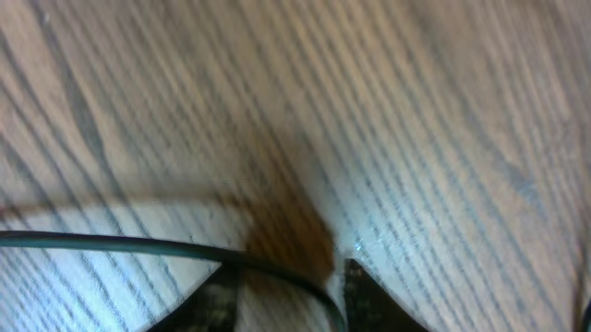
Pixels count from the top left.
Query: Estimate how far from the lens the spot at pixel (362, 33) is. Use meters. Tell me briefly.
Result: About 0.100 meters.
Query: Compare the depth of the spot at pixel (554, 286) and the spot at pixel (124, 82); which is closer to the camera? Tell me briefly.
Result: Going with the spot at pixel (124, 82).
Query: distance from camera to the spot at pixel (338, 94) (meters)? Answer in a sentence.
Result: Its depth is about 0.101 meters.
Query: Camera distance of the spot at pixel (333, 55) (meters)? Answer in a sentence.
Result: The camera is 0.100 meters from the spot at pixel (333, 55).
